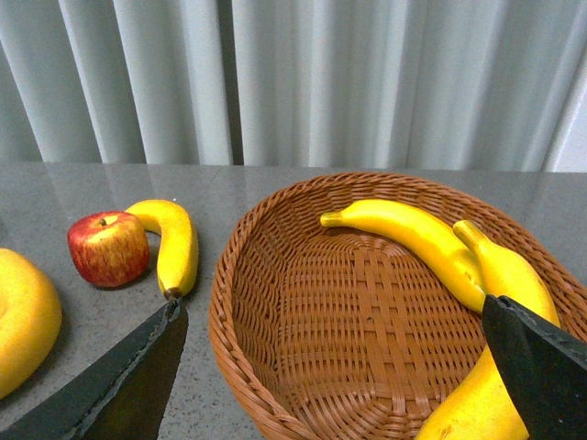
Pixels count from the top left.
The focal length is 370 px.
If I'm looking through this camera, how far away is the apple seen at (108,248)?
33.0 centimeters.
is the banana seen at (172,240) behind the point at (49,381) depth-wise
Yep.
Between the banana seen at (172,240) and the apple seen at (108,248), how far is it?
5.8 centimeters.
Range to the point at (264,95)?
59.0 centimeters.
whats closer to the camera the point at (40,411) or the point at (15,232)
The point at (40,411).
